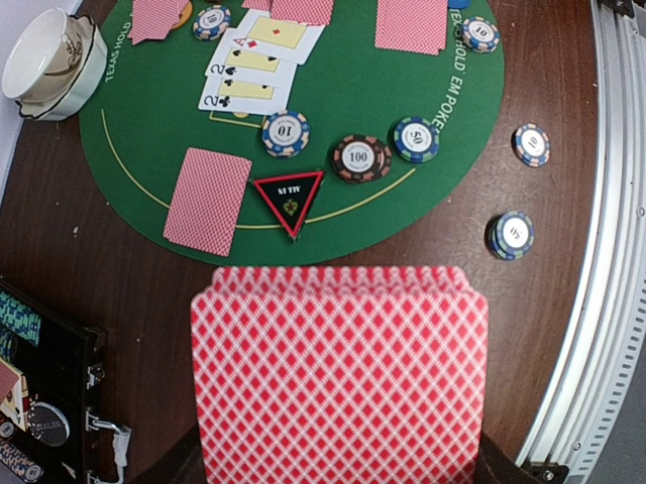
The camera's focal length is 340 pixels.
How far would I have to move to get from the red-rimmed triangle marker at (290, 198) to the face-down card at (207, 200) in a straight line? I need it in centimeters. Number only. 7.9
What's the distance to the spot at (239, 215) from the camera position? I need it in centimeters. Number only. 29.0
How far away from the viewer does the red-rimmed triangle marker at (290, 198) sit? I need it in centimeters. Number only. 27.9
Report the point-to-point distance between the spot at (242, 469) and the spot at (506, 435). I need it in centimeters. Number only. 32.4
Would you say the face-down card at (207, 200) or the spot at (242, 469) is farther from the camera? face-down card at (207, 200)
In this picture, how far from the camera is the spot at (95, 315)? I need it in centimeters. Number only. 29.8
